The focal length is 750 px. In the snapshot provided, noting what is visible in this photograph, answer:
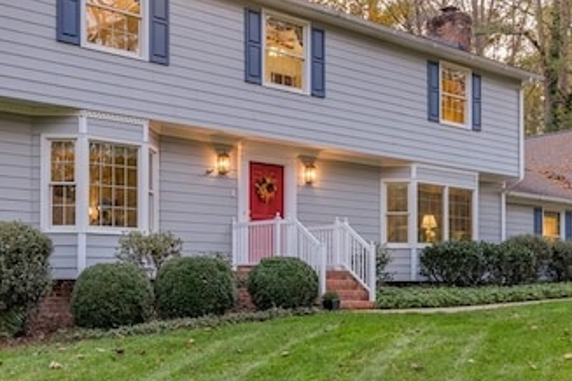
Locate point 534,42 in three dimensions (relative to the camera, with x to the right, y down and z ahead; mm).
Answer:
(8850, -5279, 26859)

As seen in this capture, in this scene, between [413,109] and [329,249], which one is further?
[413,109]

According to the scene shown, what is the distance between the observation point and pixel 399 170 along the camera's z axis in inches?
555

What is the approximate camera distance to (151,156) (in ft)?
34.5

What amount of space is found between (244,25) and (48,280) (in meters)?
5.08

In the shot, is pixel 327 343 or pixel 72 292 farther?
pixel 72 292

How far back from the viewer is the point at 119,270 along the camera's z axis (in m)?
8.82

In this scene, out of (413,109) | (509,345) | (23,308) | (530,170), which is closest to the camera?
(509,345)

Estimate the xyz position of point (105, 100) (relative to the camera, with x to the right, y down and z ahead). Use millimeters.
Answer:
(-2362, -1181, 9724)

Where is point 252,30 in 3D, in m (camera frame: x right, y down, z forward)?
(-0.52, -2.49, 11.59)

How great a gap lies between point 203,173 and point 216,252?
1.22 metres

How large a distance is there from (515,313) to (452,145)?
561cm

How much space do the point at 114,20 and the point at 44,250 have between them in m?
3.40

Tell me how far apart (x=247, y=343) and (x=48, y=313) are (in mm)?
3151

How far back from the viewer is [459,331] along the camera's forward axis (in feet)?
25.9

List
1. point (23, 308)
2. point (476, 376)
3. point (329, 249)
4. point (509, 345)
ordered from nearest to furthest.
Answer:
point (476, 376), point (509, 345), point (23, 308), point (329, 249)

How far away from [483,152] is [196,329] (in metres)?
8.90

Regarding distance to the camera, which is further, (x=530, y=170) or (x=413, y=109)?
(x=530, y=170)

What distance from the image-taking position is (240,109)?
37.1 feet

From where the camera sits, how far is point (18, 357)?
7097 millimetres

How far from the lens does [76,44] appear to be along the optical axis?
31.2 ft

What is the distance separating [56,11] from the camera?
9.38 m

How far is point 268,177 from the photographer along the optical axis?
12.3 m
